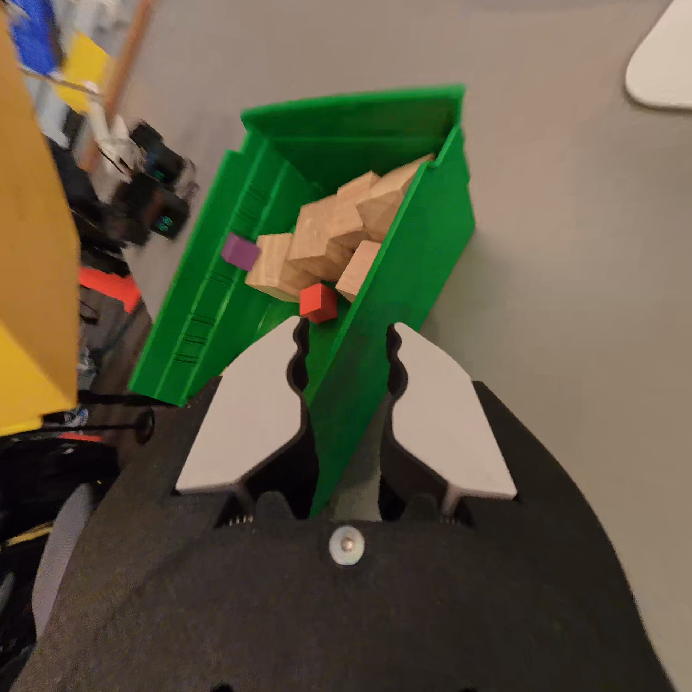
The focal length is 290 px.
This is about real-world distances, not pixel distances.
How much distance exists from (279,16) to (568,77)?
52.0 centimetres

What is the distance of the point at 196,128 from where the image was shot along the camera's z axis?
608mm

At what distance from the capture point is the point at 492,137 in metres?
0.22

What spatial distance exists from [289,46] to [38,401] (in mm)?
556

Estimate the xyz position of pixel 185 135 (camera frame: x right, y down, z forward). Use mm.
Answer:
(-350, -461, 635)

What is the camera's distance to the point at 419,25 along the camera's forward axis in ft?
0.95

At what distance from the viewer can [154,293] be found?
0.59 metres

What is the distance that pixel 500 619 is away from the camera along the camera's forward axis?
42 millimetres

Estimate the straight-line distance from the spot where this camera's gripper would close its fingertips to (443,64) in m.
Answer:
0.29

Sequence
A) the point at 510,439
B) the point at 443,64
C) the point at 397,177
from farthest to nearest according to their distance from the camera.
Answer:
the point at 443,64
the point at 397,177
the point at 510,439

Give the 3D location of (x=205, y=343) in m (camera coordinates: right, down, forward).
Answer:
(-0.145, -0.003, 0.300)

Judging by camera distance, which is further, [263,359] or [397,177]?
[397,177]

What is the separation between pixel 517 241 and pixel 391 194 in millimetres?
95

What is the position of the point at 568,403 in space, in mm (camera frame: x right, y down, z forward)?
(128, 33, 167)

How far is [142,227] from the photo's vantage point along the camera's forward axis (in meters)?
0.67

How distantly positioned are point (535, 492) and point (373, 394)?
0.15m

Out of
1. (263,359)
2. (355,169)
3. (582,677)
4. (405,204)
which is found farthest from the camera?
(355,169)

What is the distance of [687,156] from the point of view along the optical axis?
0.517ft

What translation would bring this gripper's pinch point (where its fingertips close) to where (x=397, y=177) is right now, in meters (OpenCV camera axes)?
(0.032, -0.097, 0.041)

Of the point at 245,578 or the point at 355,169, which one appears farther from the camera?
the point at 355,169

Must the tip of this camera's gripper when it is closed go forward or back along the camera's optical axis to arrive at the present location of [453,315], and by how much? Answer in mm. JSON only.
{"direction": "forward", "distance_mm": 72}

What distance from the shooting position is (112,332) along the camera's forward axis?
9.103 ft

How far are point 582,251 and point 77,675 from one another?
9.76 inches

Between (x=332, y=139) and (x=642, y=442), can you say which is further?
(x=332, y=139)

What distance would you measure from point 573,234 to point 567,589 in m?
0.20

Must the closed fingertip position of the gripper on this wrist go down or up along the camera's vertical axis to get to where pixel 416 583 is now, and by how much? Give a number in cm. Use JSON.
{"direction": "down", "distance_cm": 4.7}

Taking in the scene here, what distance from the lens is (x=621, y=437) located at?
0.15m
